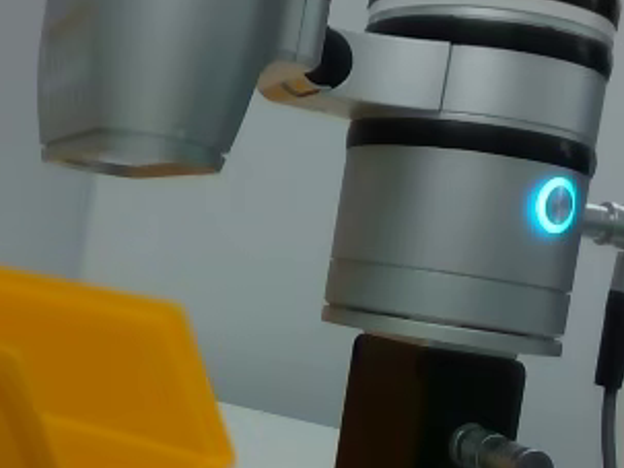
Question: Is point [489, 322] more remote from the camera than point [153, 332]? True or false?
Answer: false

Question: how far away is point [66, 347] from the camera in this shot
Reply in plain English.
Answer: Relative to the camera, point [66, 347] sits at a depth of 21.1 inches.

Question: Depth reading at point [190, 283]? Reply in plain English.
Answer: In this image, the depth of point [190, 283] is roughly 36.5 inches.

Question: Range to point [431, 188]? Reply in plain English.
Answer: Point [431, 188] is at a depth of 11.3 inches.

